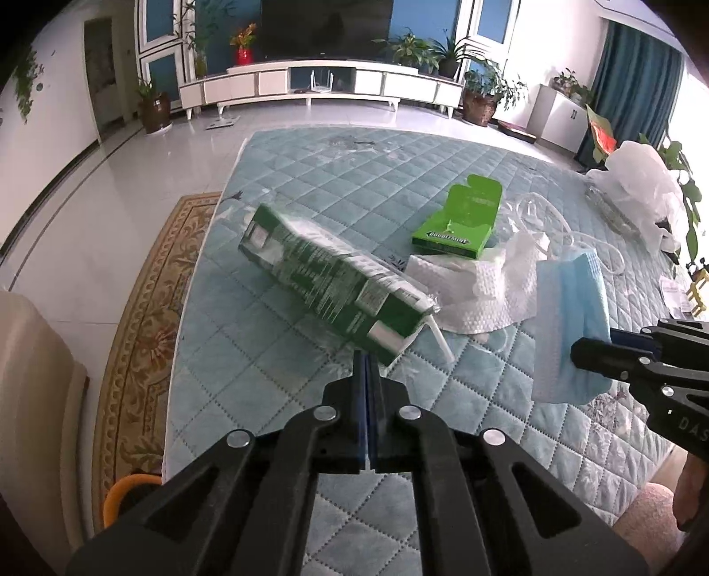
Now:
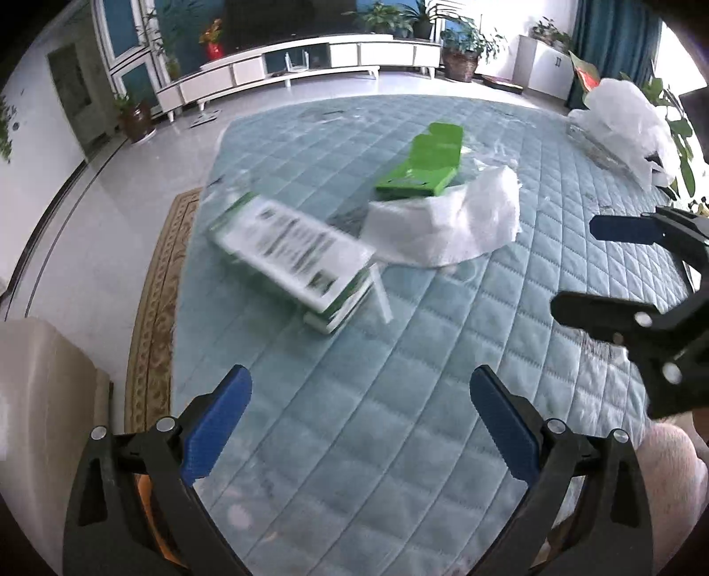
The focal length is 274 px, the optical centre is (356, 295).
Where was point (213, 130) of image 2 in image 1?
[229, 137]
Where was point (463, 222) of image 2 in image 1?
[500, 289]
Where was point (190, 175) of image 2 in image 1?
[199, 179]
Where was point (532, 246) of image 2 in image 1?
hidden
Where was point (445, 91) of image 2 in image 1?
[461, 133]
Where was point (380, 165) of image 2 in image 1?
[414, 211]
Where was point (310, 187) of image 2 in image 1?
[340, 223]
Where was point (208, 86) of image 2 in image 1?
[231, 90]
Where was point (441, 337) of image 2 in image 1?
[470, 410]
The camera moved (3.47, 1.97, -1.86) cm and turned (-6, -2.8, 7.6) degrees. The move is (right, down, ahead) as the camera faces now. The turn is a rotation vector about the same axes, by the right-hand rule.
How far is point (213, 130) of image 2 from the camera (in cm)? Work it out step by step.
In image 1: (229, 137)
Lens distortion: too large to triangulate
Depth: about 149.0 cm
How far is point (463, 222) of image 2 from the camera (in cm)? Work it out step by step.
In image 1: (500, 289)
Lens distortion: too large to triangulate
Depth: about 20.9 cm
